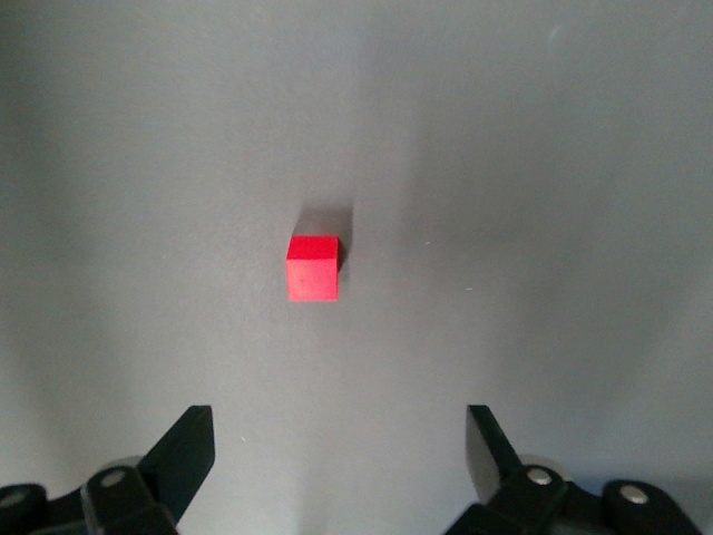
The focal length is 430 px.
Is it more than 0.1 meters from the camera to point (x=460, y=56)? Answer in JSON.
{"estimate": true}
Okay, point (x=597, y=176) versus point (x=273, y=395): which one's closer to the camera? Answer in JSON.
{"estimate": "point (x=597, y=176)"}
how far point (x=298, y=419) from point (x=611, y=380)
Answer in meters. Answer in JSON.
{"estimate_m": 0.303}
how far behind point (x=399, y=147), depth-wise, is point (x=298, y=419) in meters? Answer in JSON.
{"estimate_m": 0.146}
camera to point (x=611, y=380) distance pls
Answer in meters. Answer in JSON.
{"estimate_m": 0.403}
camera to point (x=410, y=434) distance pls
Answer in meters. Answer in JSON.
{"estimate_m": 0.445}
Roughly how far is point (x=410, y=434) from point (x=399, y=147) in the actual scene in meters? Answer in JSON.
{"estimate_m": 0.299}
